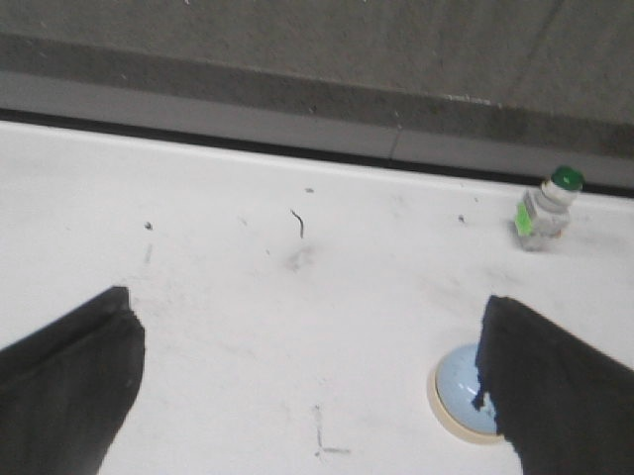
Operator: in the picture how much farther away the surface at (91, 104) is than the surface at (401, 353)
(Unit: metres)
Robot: 0.101 m.
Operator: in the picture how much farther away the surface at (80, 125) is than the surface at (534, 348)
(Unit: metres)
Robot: 0.391 m.
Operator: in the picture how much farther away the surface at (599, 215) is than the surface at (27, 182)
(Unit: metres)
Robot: 0.076 m.
